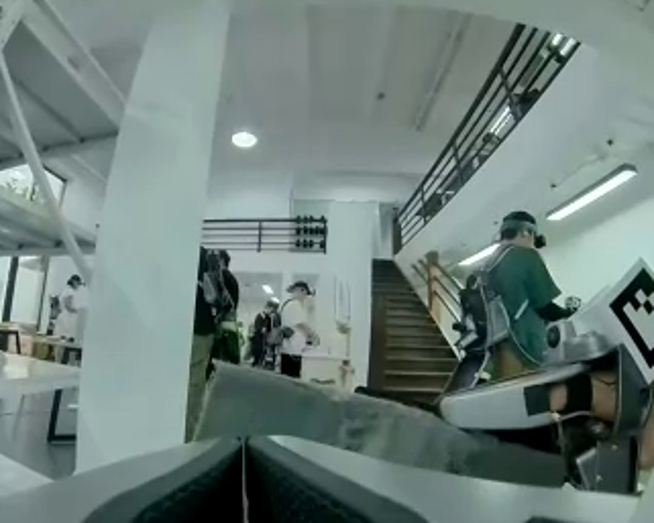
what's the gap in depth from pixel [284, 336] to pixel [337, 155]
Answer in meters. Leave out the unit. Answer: 3.40
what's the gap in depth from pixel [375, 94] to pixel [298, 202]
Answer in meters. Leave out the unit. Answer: 1.12
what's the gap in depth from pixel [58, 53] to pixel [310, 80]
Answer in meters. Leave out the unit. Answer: 4.42
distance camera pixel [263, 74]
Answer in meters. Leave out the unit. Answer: 4.71
